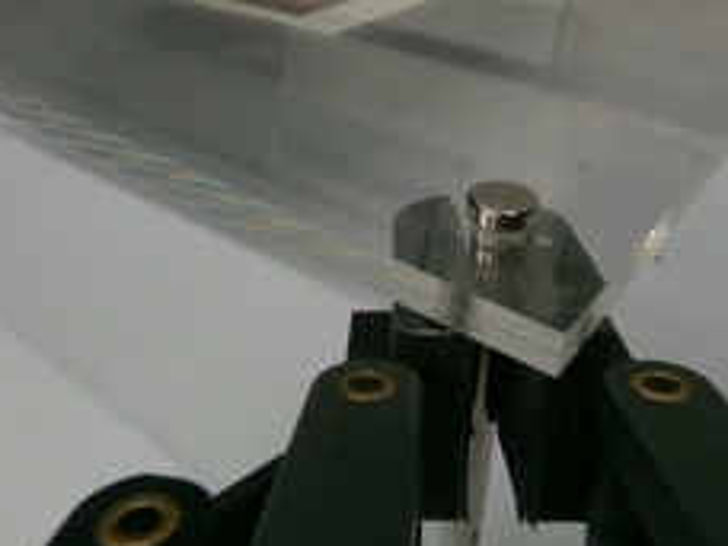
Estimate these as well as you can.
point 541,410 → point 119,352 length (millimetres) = 133
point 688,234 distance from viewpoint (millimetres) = 167
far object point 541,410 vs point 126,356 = point 126,356
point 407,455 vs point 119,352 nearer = point 407,455
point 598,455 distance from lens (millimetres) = 77
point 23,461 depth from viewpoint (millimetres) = 169
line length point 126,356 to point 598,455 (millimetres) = 135
